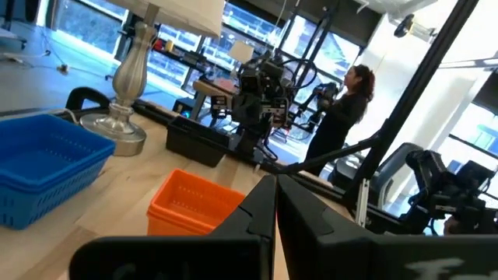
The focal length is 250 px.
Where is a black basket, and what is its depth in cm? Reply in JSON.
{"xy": [194, 141], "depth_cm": 60.9}
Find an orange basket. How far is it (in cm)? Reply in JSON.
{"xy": [192, 203], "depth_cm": 38.8}
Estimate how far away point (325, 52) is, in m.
4.167
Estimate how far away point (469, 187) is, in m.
0.757
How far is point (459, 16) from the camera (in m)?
0.635
